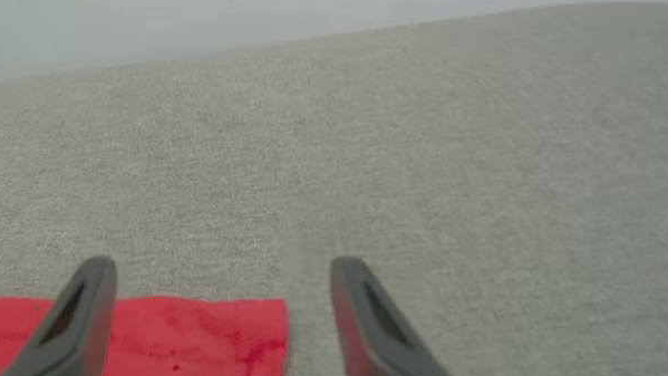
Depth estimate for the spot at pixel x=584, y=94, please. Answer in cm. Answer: 29.5 centimeters.
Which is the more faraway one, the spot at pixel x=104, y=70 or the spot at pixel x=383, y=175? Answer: The spot at pixel x=104, y=70.
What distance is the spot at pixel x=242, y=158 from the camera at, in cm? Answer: 25.6 centimeters.
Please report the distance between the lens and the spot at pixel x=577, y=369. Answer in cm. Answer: 17.9 centimeters.
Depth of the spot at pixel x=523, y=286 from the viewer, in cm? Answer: 20.3 centimeters.
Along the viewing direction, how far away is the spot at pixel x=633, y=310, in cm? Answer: 19.7 centimeters.
